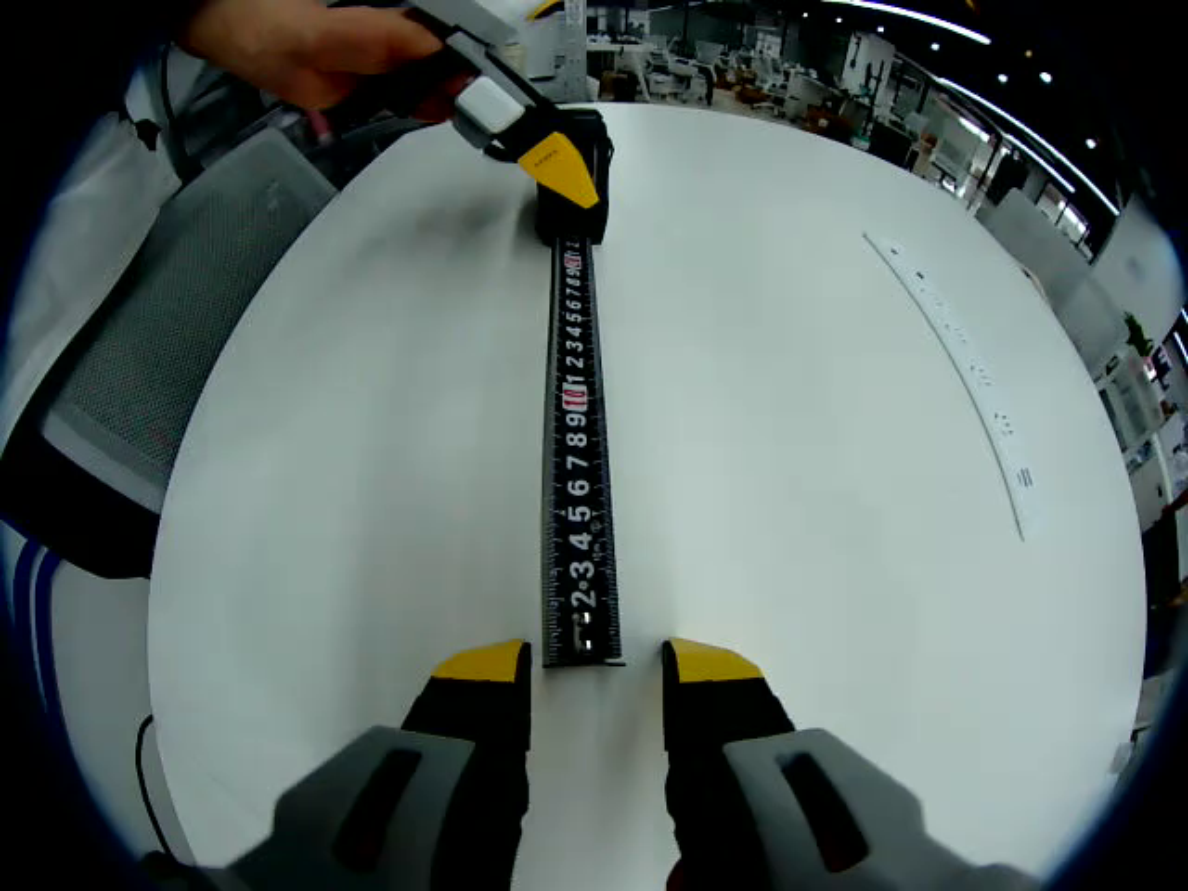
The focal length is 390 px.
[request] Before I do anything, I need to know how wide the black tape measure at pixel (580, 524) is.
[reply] Approximately 0.024 m.
